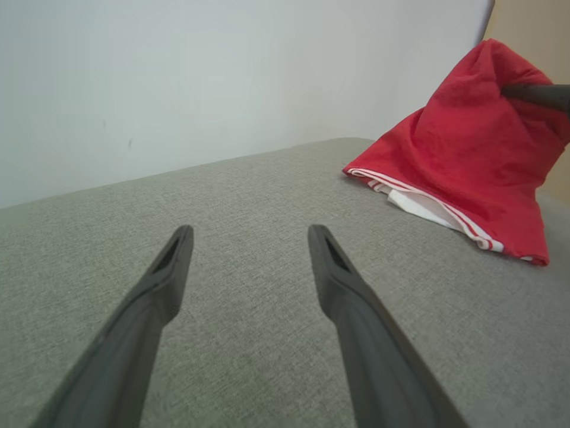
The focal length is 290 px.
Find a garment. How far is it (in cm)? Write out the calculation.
Location: (466, 148)
Edge pixels: (440, 225), (537, 68)
Span in the image = √((537 - 440)² + (225 - 68)²) = 185 px
True span ≈ 18.0 cm
Distance = focal length × true span / span in the image = 290 × 18.0 / 185 = 28.2 cm
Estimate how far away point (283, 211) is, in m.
0.276
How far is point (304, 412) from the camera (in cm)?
12.2
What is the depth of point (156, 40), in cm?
43.3
